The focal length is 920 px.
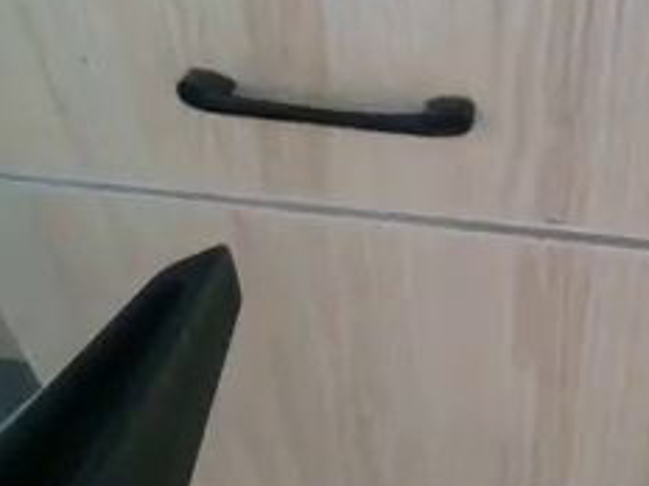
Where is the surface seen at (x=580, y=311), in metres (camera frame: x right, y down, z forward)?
(0.135, 0.036, 0.471)

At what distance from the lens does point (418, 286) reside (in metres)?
0.490

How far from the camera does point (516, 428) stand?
55.9 cm

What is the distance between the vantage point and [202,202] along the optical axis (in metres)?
0.488

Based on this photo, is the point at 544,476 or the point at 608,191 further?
the point at 544,476

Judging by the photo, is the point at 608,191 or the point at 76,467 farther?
the point at 608,191

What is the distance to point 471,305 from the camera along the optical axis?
1.609ft

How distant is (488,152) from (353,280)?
12.1cm

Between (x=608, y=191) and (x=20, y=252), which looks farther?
(x=20, y=252)

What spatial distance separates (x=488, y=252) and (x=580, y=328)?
72 millimetres

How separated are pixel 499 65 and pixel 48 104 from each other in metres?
0.216

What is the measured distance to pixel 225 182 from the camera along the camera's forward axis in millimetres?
474

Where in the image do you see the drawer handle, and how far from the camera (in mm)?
[325, 115], 410 mm

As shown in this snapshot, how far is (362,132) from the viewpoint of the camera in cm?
42.6

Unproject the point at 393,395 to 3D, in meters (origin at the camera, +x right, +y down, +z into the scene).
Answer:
(0.043, 0.094, 0.567)

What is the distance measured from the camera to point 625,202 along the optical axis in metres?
0.410

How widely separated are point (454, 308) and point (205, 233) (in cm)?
13.6

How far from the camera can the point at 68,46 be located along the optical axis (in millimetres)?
441
